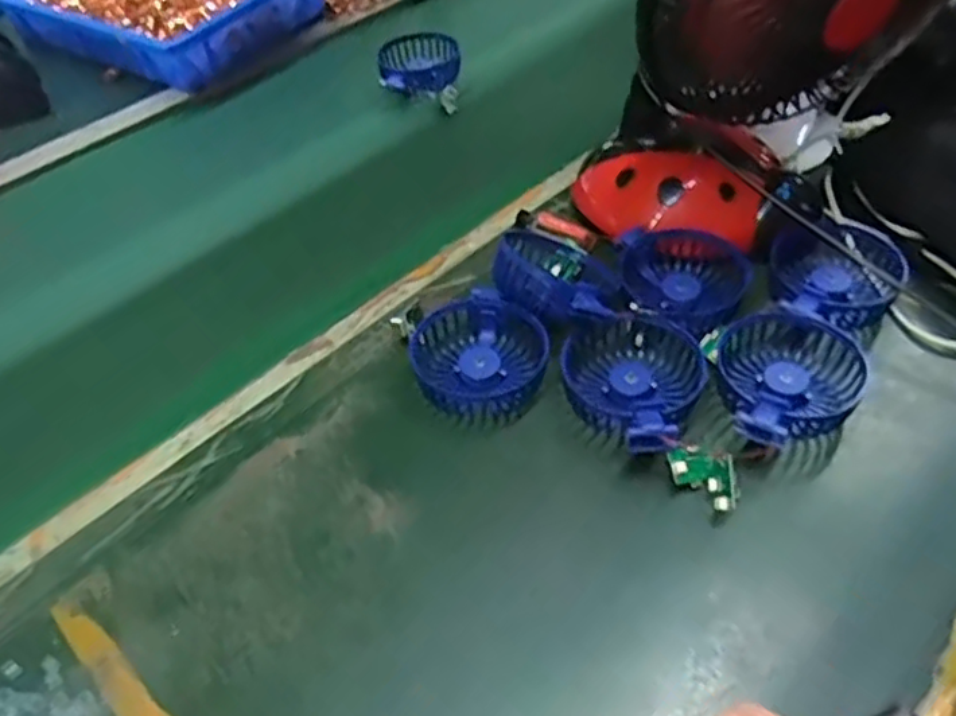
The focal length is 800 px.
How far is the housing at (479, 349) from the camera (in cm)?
55.1
